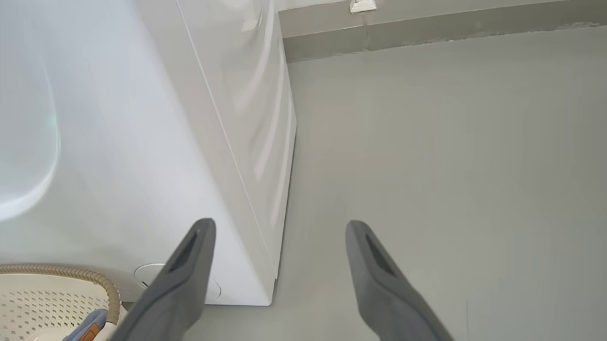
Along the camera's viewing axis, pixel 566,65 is 714 millimeters out.
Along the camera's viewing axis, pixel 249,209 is 333 millimeters out.
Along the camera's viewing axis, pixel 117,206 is 281 millimeters out.
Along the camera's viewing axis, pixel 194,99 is 222 millimeters out.
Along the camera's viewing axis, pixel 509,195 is 496 millimeters out.
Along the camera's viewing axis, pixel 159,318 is 58 millimeters out.
